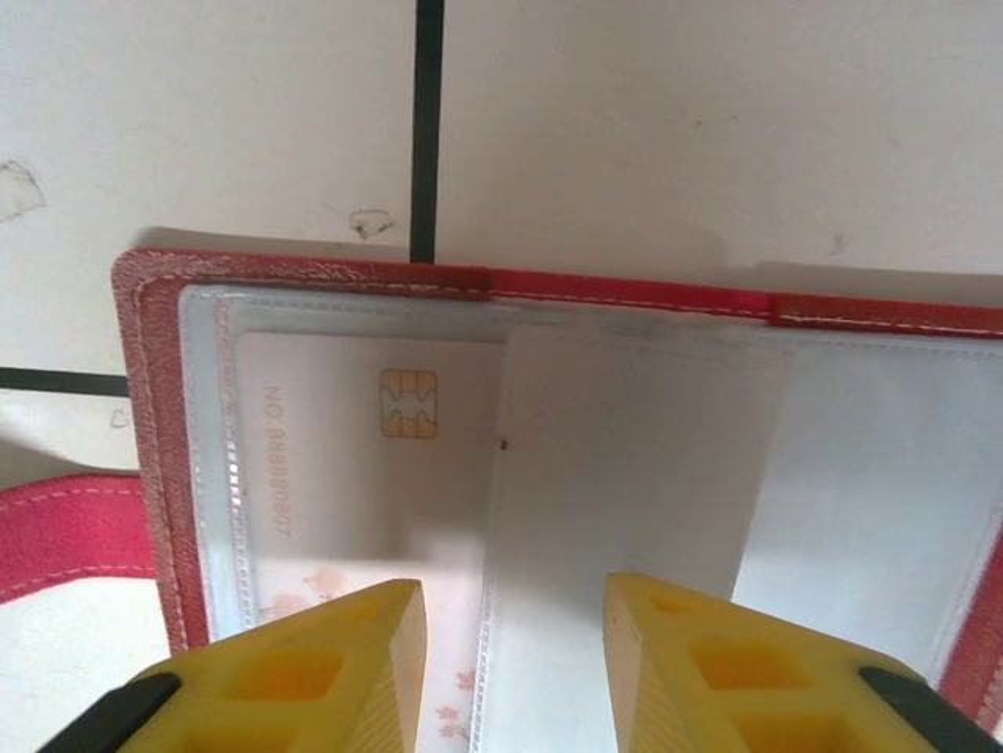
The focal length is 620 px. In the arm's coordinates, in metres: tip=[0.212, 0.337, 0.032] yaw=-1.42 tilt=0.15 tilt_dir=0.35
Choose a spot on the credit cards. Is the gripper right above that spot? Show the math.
Credit cards: pixel (361, 455)
Where the gripper would land: (515, 573)
Offset right in the image ≈ -0.024 m
Offset up in the image ≈ 0.020 m
Image right, in the arm's axes = (cos(yaw), sin(yaw)) = (cos(-1.42), sin(-1.42)) = (0.150, -0.989)
Image up, in the arm's axes = (-sin(yaw), cos(yaw)) = (0.989, 0.150)
Move = offset right × image right + offset up × image up = -0.024 × (0.150, -0.989) + 0.020 × (0.989, 0.150) = (0.016, 0.027) m
New position = tip + move = (0.212, 0.337) + (0.016, 0.027) = (0.228, 0.364) m
Length of the move = √(0.016² + 0.027²) = 0.031 m
Lined up (within 0.02 m)? 0.031 ≥ 0.02, so no
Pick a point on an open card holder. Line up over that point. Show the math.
Open card holder: pixel (149, 408)
Where the gripper would land: (515, 573)
Offset right in the image ≈ -0.060 m
Offset up in the image ≈ 0.027 m
Image right, in the arm's axes = (cos(yaw), sin(yaw)) = (cos(-1.42), sin(-1.42)) = (0.150, -0.989)
Image up, in the arm's axes = (-sin(yaw), cos(yaw)) = (0.989, 0.150)
Move = offset right × image right + offset up × image up = -0.060 × (0.150, -0.989) + 0.027 × (0.989, 0.150) = (0.018, 0.063) m
New position = tip + move = (0.212, 0.337) + (0.018, 0.063) = (0.230, 0.400) m
Length of the move = √(0.018² + 0.063²) = 0.066 m
Lined up to begin with (within 0.02 m)? 0.066 ≥ 0.02, so no
